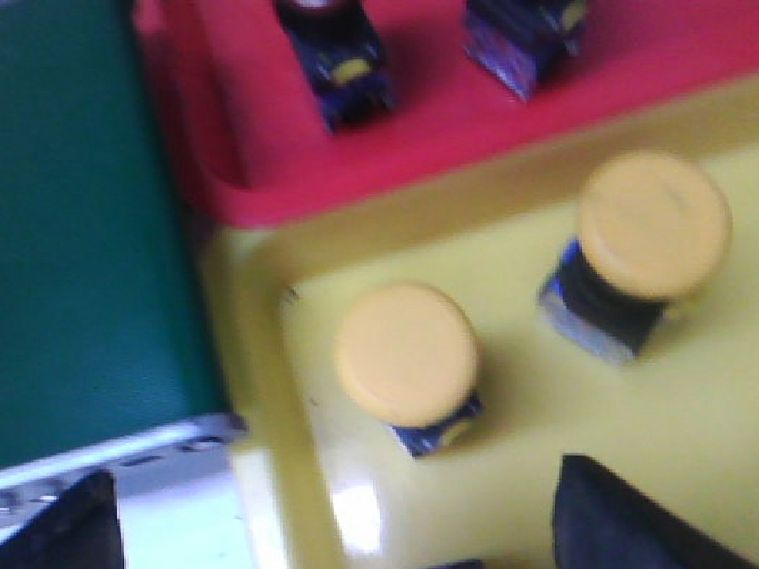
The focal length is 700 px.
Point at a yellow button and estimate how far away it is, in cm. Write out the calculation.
Location: (653, 229)
Edge pixels: (597, 169), (705, 277)
Span in pixels = sqrt((705 - 597)^2 + (277 - 169)^2) = 153 px
Actual span ≈ 3.9 cm
Distance from the camera = focal length * actual span / span in pixels = 700 * 3.9 / 153 = 17.8 cm
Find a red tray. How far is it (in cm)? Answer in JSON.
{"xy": [263, 163], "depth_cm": 28.6}
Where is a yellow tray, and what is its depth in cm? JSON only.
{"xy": [692, 421], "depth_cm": 24.3}
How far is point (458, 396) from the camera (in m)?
0.180
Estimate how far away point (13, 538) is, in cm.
9.2
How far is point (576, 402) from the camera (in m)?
0.248
